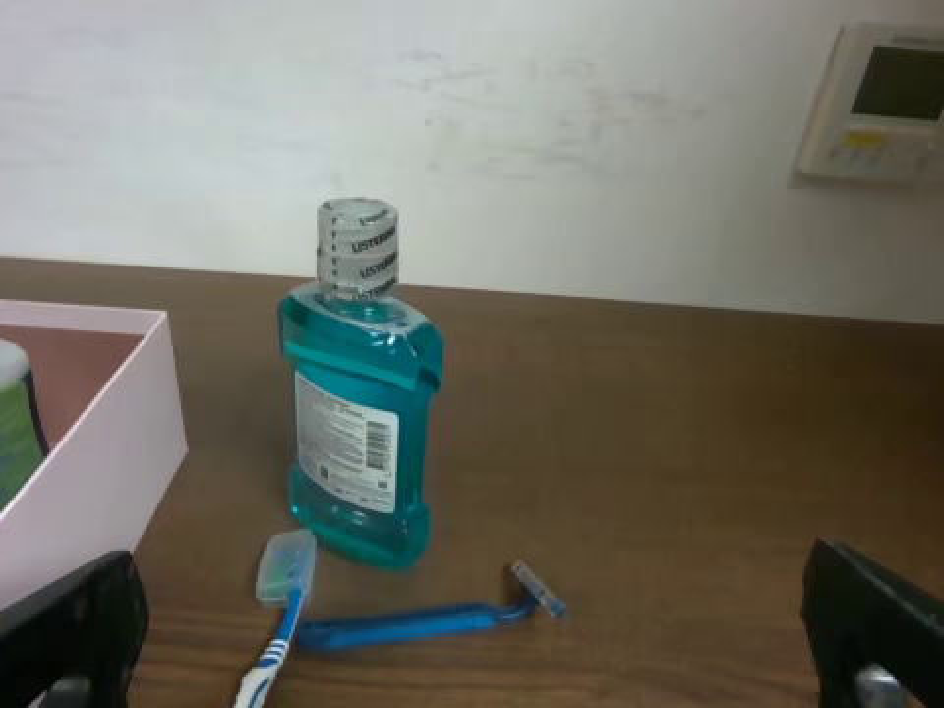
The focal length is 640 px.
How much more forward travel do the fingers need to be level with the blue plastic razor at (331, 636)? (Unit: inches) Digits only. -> 5
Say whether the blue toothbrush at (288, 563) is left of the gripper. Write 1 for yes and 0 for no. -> 1
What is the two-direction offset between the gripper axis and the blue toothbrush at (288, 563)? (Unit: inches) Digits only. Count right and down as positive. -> -3, 5
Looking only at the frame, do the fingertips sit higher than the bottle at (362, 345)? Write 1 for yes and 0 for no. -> 0
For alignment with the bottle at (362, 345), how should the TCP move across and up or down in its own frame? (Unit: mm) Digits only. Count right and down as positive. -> -35, 31
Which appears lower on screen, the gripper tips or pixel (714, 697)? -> pixel (714, 697)
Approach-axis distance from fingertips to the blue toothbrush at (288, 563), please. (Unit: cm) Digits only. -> 15
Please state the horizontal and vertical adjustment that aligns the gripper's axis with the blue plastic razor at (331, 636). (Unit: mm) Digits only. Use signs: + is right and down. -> -51, 149
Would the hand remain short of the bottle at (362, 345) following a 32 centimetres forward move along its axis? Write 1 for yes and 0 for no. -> 0
